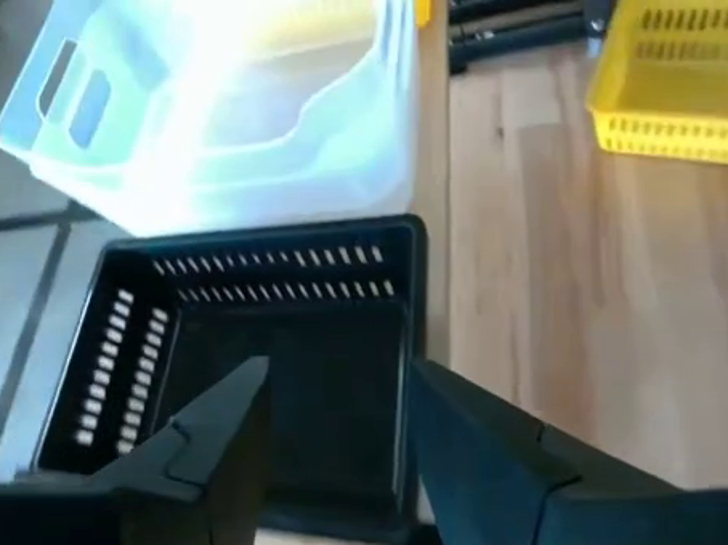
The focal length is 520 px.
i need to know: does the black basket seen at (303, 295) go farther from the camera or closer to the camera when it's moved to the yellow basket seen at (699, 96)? farther
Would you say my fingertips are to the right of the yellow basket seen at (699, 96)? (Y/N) N
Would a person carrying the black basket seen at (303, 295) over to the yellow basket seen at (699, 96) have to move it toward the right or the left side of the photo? right
